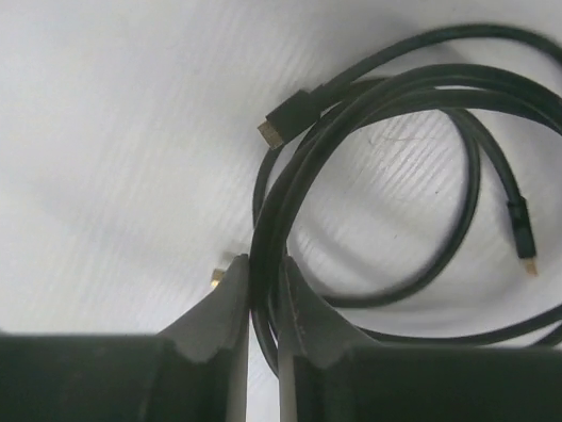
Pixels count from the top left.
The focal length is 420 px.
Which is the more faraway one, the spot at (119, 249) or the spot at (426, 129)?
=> the spot at (119, 249)
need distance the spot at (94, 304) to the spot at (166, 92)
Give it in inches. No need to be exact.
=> 5 inches
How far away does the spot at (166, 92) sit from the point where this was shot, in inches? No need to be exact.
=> 8 inches
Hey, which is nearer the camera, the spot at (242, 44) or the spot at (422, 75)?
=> the spot at (422, 75)
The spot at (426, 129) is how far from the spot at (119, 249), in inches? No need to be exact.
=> 7 inches
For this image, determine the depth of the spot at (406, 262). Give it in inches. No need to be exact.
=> 8 inches
